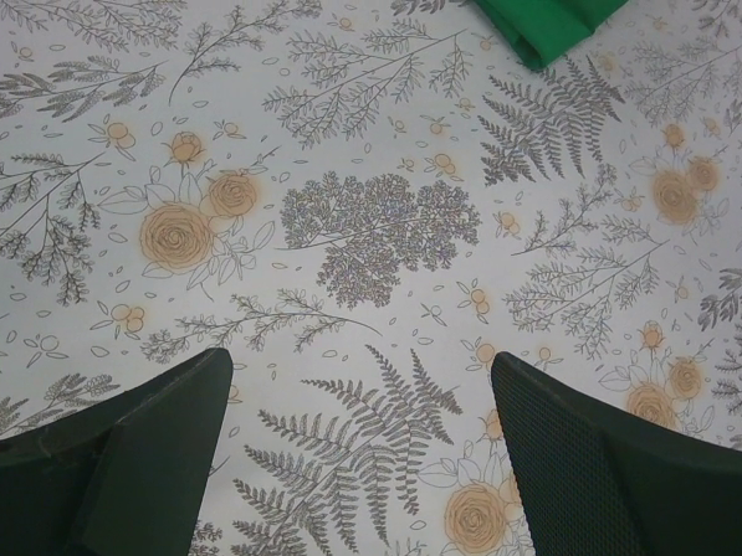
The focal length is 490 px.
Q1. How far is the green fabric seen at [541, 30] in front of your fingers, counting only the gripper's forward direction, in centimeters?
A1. 29.9

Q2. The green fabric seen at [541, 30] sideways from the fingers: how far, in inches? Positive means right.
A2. +5.2

